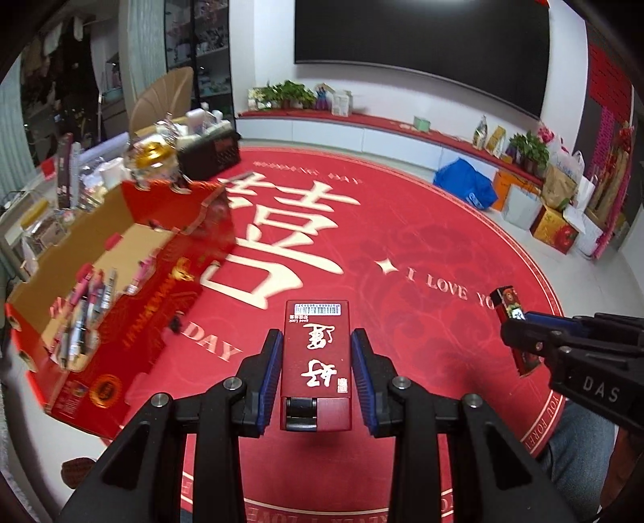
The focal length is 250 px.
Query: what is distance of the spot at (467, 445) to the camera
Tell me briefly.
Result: Roughly 4.8 centimetres.
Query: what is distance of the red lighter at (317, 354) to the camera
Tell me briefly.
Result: The red lighter at (317, 354) sits about 11.3 centimetres away.
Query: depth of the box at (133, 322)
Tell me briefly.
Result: About 16.4 centimetres.
